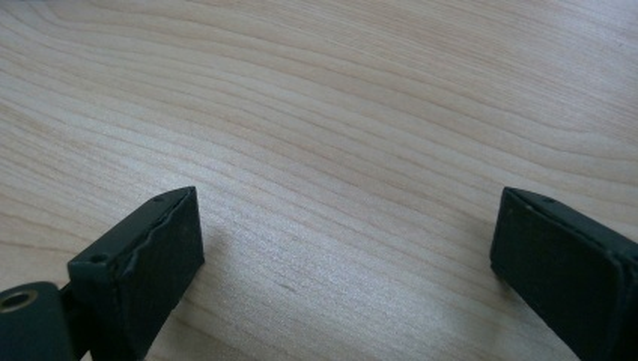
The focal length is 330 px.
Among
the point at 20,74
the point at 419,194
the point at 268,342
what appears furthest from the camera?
the point at 20,74

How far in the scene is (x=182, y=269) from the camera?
7.6cm

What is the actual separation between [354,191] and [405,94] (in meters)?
0.048

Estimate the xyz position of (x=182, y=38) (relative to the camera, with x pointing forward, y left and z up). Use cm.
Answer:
(14.3, 5.9, 6.2)

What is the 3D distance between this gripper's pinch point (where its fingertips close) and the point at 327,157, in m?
0.016

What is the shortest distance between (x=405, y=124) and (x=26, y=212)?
5.14 inches

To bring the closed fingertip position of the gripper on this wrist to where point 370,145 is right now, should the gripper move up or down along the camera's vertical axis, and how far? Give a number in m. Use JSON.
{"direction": "up", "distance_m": 0.019}

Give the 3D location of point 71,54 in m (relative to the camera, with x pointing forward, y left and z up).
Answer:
(0.138, 0.105, 0.053)

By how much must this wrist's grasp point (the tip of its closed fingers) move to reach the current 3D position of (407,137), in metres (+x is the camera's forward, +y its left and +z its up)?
(0.005, -0.023, 0.022)

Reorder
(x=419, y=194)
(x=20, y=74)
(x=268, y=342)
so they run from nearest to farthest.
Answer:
(x=268, y=342) < (x=419, y=194) < (x=20, y=74)

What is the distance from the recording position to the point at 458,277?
0.094 meters

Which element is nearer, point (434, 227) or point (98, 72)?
point (434, 227)

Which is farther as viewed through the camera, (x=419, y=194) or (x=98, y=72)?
(x=98, y=72)

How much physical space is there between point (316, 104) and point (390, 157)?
35mm

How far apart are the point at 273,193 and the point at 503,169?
0.078 meters

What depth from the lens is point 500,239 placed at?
0.273 ft

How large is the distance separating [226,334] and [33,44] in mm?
151

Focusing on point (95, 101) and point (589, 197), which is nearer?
point (589, 197)

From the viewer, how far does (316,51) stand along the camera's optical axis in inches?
5.44

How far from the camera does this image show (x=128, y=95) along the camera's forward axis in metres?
0.127

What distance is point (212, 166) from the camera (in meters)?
0.112

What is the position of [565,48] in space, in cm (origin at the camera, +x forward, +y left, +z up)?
(13.8, -10.5, 5.6)

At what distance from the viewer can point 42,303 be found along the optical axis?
49mm

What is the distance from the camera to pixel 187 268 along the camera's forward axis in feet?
0.257

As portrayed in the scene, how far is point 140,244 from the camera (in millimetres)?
61

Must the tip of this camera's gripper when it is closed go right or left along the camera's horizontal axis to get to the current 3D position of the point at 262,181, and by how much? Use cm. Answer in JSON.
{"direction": "left", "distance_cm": 2.7}
